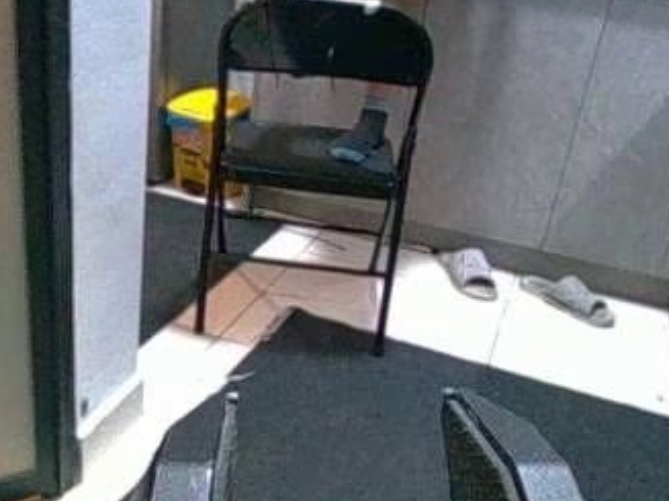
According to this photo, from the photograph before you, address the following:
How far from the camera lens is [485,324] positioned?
1.831 meters

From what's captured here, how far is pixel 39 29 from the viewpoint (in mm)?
934

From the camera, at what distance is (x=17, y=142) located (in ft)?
3.197

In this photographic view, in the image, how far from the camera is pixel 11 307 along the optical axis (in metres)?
1.044

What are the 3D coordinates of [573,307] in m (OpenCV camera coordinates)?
(0.537, 0.133, 1.926)

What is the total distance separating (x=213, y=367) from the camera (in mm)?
1542

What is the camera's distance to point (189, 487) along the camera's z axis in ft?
0.263

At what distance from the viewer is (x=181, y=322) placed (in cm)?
166.1

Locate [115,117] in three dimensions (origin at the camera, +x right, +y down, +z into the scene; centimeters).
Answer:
(-29.3, -17.7, 110.4)

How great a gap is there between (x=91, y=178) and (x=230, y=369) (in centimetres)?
57.3

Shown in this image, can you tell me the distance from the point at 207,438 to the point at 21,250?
3.330 ft

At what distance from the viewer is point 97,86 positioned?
3.432ft

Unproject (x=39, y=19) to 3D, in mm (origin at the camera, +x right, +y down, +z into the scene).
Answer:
(-333, -261, 929)

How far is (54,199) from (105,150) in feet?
0.377

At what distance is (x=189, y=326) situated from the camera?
1657 millimetres
